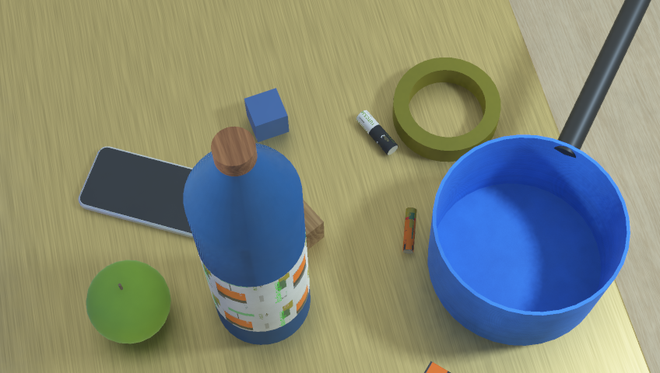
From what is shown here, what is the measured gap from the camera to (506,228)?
1.033 meters

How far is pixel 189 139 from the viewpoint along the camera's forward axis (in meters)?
1.081

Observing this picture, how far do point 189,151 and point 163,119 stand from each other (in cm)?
4.6

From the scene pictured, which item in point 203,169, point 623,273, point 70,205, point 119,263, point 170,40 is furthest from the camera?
point 623,273

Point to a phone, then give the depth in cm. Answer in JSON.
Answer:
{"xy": [137, 189], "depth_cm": 104.9}

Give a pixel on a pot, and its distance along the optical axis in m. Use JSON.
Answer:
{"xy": [534, 221], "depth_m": 1.035}

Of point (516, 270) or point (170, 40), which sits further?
point (170, 40)

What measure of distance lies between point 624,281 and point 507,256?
0.813 meters

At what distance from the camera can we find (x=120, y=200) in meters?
1.044

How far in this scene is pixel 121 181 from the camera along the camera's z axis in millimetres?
1053

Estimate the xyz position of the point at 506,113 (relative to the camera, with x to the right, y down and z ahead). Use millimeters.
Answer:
(177, -74, 1090)

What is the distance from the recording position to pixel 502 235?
103.0 centimetres

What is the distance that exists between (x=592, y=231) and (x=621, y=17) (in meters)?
0.202

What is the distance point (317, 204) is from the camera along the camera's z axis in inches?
41.31

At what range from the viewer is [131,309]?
36.92 inches

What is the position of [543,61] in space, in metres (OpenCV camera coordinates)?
(0.383, -0.225, 1.945)

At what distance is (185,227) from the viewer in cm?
103.1

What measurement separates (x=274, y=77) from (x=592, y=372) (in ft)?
1.401
